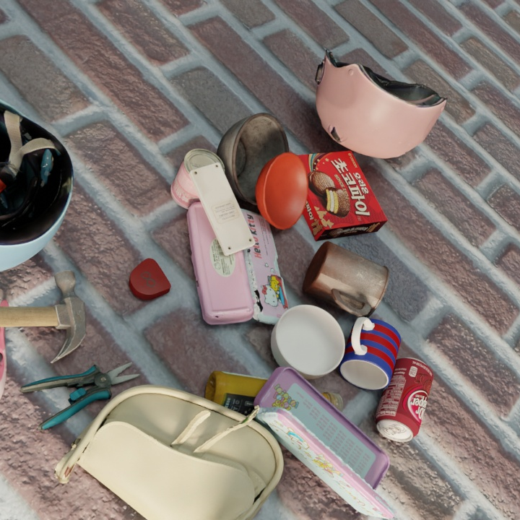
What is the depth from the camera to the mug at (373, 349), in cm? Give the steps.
Edges: (381, 320), (359, 388)
Actual span across the line of sight: about 10.3 cm
Apparent span = sqrt((381 - 359)^2 + (388 - 320)^2) = 71 px
Focal length: about 660 px
Distance from the camera = focal length * actual span / apparent span = 660 * 10.3 / 71 = 95.7 cm
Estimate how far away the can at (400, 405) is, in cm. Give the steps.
Edges: (415, 358), (391, 440)
Actual span across the line of sight: about 12.4 cm
Apparent span = sqrt((415 - 391)^2 + (440 - 358)^2) = 85 px
Distance from the camera = focal length * actual span / apparent span = 660 * 12.4 / 85 = 96.3 cm
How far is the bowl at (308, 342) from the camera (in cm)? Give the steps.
Edges: (270, 342), (345, 342)
Actual span across the line of sight: about 10.8 cm
Apparent span = 345 - 270 = 75 px
Distance from the camera = focal length * actual span / apparent span = 660 * 10.8 / 75 = 95.0 cm
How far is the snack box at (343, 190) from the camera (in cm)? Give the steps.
Edges: (343, 151), (343, 237)
Actual span across the line of sight: about 14.9 cm
Apparent span = 237 - 151 = 86 px
Distance from the camera = focal length * actual span / apparent span = 660 * 14.9 / 86 = 114.3 cm
